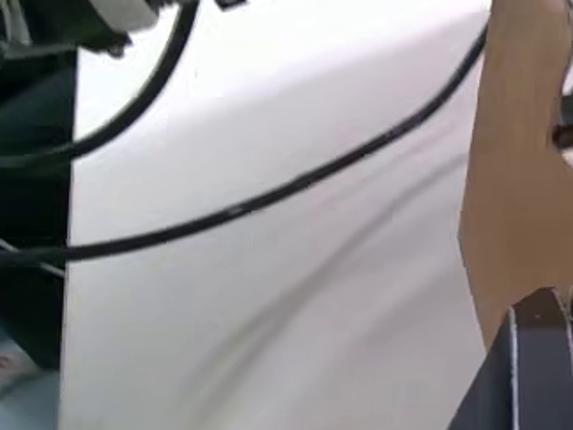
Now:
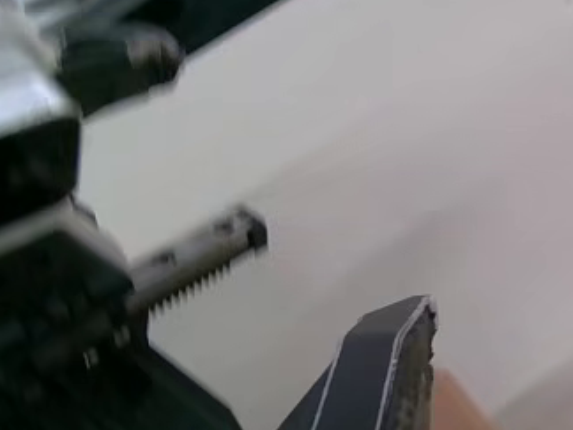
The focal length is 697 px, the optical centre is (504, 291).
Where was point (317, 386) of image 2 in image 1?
on the gripper
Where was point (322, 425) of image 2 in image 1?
on the gripper
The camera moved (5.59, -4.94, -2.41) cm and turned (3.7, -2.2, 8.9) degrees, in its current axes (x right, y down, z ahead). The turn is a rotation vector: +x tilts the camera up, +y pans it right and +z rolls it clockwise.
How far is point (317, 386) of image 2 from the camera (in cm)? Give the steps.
Same point in image 1: it moves with the camera, so can't triangulate
Estimated depth ~ 7.1 cm
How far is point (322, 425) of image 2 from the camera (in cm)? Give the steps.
Same point in image 1: it moves with the camera, so can't triangulate
Estimated depth ~ 6.6 cm
